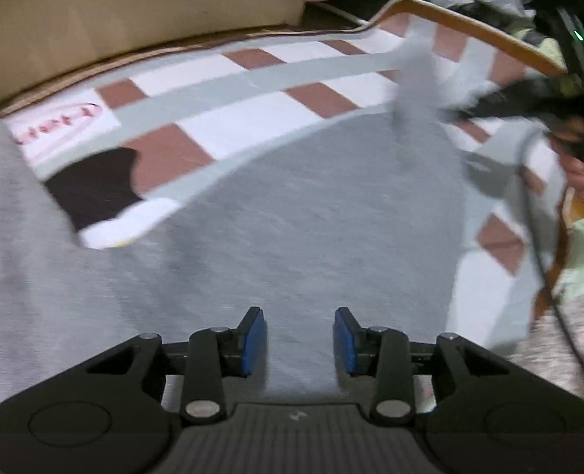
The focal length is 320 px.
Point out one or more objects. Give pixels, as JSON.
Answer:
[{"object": "checked mat", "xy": [222, 127]}]

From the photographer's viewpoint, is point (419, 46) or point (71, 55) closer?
point (71, 55)

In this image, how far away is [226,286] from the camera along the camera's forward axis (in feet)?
0.595

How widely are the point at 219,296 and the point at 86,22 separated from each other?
1.342 ft

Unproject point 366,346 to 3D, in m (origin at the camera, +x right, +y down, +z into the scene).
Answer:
(0.025, 0.036, 0.101)

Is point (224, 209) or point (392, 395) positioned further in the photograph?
point (224, 209)

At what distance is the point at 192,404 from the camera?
0.063 meters

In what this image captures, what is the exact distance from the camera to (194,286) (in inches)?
6.99

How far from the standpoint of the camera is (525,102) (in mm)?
191

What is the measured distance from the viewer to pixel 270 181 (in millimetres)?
243

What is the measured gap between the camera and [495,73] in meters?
0.444

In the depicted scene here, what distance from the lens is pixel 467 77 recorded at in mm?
480

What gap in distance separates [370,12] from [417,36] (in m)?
0.133

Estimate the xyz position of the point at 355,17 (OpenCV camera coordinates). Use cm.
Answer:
(13.5, -48.0, 58.0)

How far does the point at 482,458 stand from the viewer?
0.041 metres

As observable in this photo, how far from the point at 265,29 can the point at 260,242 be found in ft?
1.508

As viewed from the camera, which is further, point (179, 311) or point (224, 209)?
point (224, 209)

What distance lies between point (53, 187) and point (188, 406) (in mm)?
243
